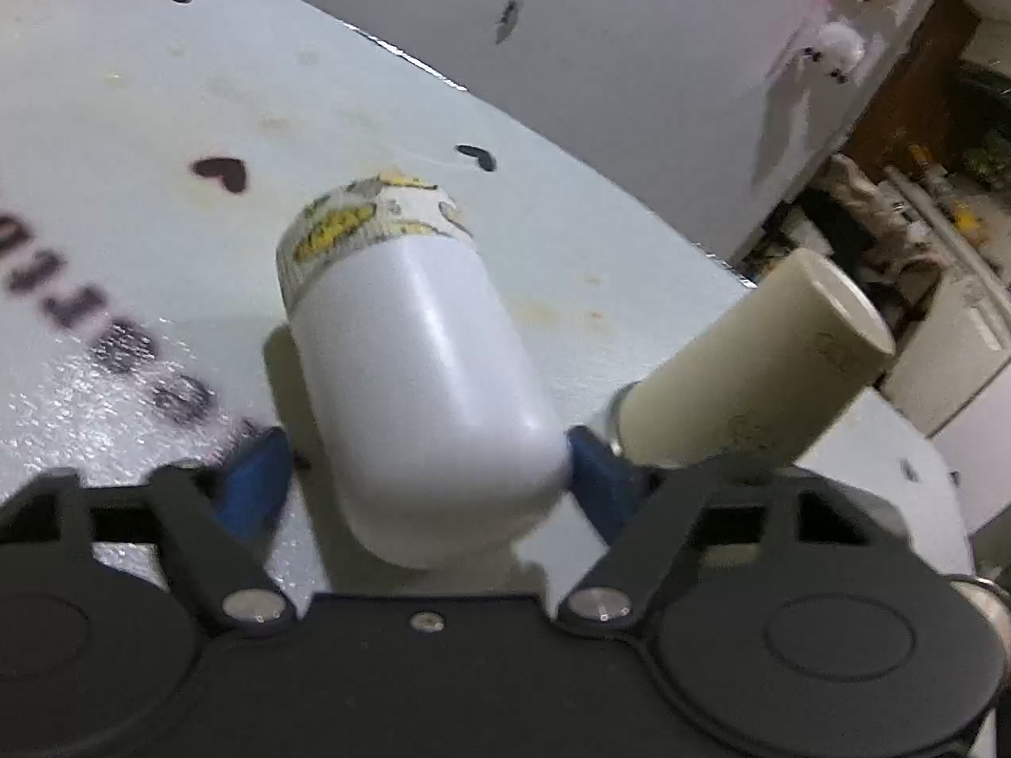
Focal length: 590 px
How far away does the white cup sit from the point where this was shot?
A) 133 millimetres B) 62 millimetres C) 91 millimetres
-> A)
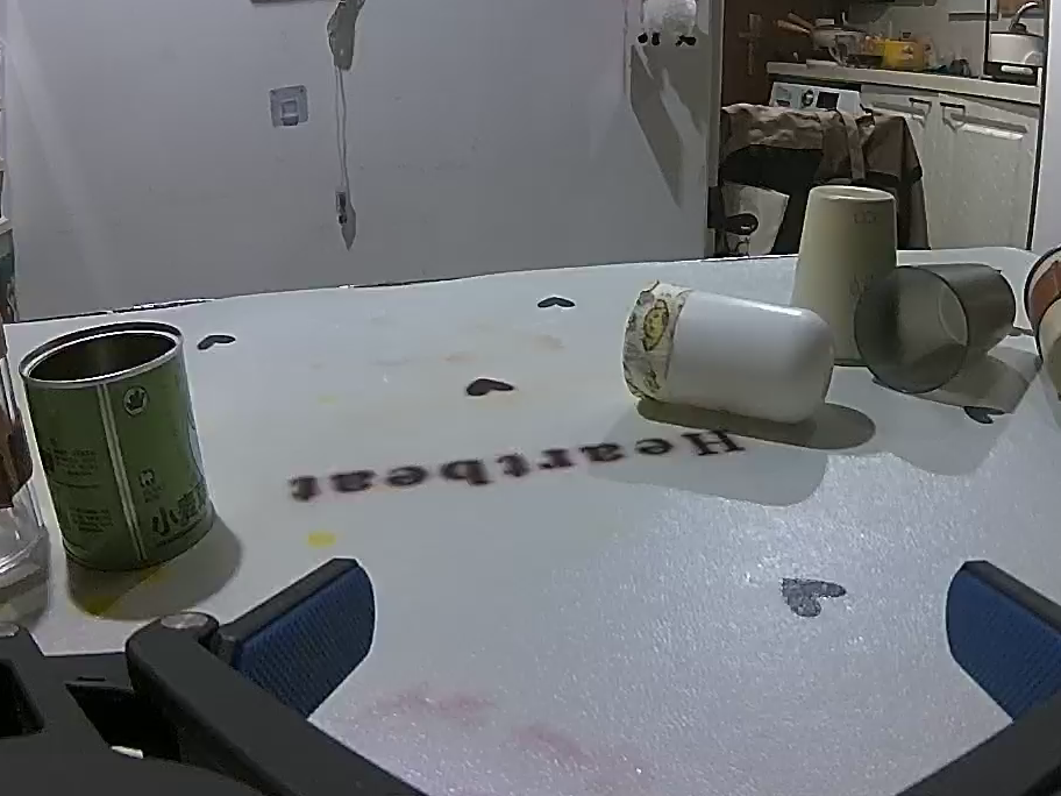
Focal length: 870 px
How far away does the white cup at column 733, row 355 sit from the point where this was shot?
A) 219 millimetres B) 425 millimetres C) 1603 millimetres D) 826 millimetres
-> B)
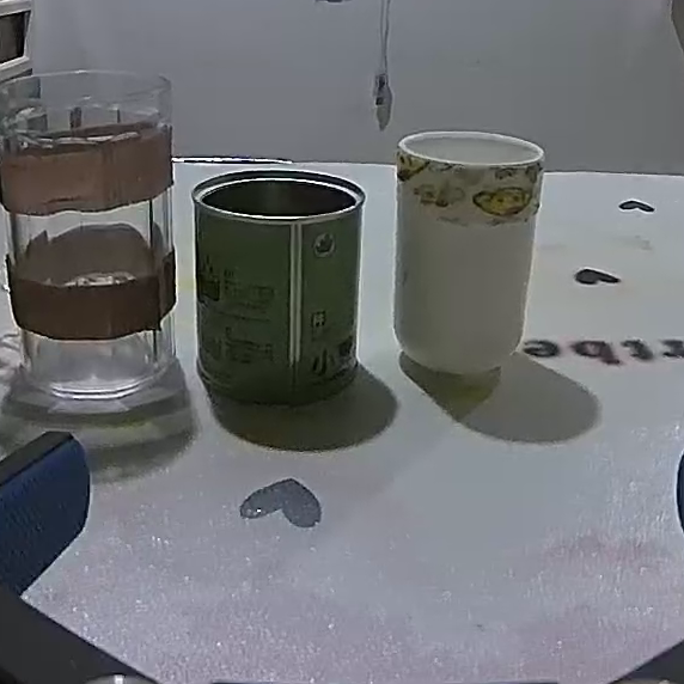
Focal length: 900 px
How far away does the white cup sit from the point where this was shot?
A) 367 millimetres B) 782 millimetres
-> A)
